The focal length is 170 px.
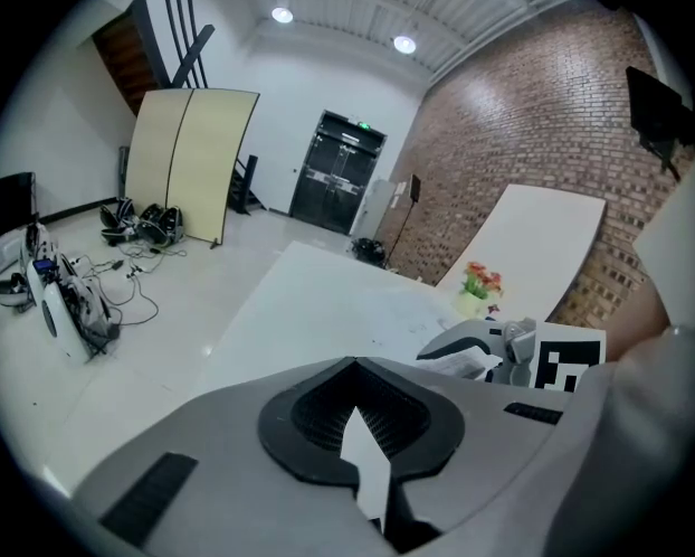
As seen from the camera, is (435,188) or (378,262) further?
(378,262)

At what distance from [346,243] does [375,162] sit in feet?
8.646

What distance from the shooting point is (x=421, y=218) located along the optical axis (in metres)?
2.502

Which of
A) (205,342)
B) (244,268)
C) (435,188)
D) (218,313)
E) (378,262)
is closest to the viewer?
(205,342)

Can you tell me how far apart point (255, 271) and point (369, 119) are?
515.7 centimetres

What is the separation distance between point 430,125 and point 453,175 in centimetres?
215.0

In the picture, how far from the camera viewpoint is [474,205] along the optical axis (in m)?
1.521

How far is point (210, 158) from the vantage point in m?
1.335

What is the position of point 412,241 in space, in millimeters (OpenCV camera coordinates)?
(1062, -609, 2601)

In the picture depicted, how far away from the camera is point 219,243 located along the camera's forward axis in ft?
5.952

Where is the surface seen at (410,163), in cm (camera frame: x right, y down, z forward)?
(147.4, -270.1, 336.6)

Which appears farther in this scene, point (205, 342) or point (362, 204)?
point (362, 204)

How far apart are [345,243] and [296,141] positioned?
3.245 metres

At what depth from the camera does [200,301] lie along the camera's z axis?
109.3cm

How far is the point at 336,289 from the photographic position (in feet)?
1.245

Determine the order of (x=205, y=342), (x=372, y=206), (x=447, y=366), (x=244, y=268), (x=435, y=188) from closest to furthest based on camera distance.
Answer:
(x=447, y=366), (x=205, y=342), (x=244, y=268), (x=435, y=188), (x=372, y=206)

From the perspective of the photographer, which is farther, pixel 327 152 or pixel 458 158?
pixel 327 152

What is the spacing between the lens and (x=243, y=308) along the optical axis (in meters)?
0.223

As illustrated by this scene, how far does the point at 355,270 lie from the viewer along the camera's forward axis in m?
0.526

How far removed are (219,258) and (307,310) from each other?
1.977 m

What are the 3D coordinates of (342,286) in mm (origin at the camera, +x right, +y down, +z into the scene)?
(-12, 20, 398)

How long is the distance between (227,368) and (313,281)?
24.8 cm

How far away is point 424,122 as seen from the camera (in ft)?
10.106
